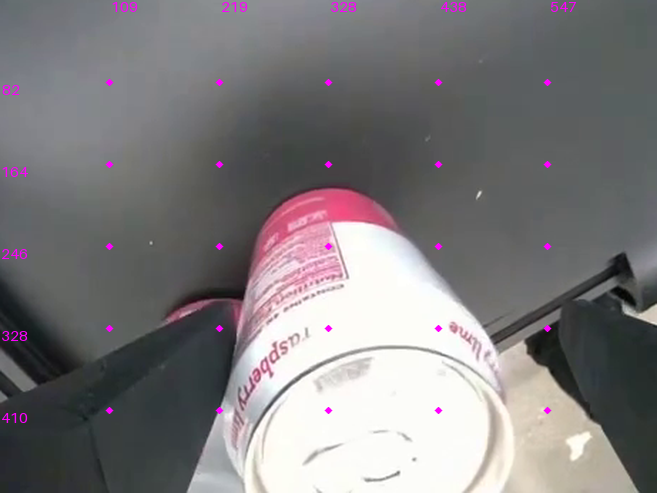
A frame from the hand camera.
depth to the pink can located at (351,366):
87mm
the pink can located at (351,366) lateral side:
left
